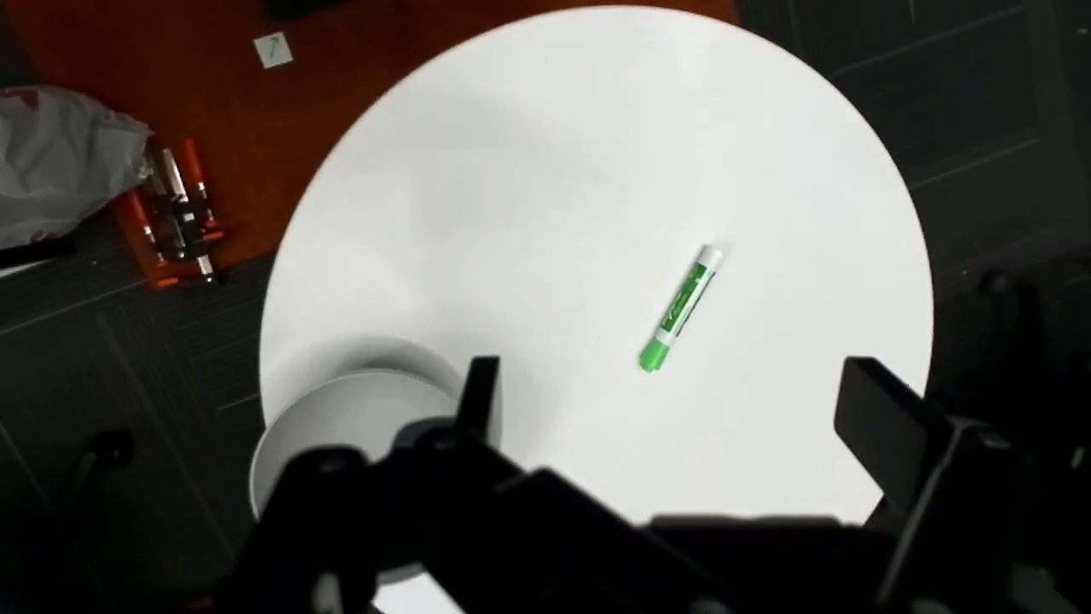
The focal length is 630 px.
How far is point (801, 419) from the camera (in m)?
0.56
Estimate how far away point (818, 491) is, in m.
0.57
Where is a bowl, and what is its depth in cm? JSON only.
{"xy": [359, 413], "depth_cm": 51.3}
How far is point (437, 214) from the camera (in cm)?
49.2
